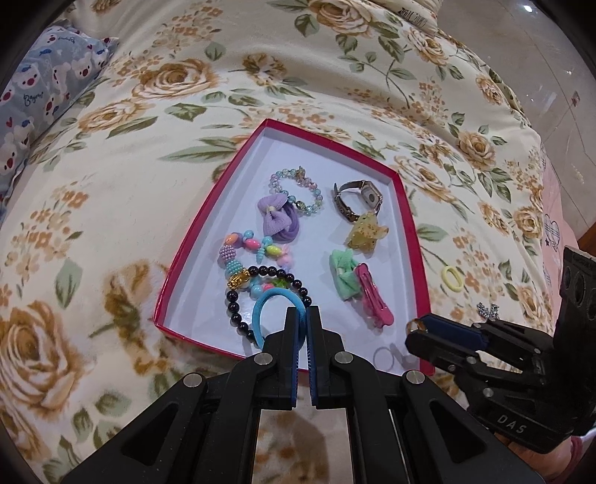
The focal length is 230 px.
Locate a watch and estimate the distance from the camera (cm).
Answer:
(358, 193), 28.7 cm

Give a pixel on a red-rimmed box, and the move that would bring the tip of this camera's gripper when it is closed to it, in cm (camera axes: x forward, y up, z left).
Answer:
(409,222), offset (12.3, 7.3, -13.0)

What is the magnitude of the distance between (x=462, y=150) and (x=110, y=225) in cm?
84.0

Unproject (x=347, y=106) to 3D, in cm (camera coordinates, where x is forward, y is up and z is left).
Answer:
(44.0, 34.1, -10.5)

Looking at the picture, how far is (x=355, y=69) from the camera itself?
15.60 inches

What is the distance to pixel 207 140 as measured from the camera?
0.829 feet

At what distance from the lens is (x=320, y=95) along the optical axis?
1.415 feet

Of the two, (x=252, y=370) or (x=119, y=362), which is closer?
(x=252, y=370)

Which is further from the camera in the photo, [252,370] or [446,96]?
[446,96]

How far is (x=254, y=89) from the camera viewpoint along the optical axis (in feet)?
1.217

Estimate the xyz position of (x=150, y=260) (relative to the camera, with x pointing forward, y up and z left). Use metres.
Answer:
(0.159, -0.005, 0.125)

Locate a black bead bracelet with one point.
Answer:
[233, 298]

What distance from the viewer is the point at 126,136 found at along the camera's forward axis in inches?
9.31

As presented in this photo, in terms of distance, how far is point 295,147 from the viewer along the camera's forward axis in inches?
11.67

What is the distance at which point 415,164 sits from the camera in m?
0.393

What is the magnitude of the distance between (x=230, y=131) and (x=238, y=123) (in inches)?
1.56

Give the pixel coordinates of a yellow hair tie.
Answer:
(450,277)

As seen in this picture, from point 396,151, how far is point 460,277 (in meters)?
0.274

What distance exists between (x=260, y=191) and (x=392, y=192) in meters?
0.194

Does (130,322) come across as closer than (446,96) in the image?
Yes

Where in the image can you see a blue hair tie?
(261, 305)

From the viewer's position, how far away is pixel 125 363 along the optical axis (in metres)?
0.120
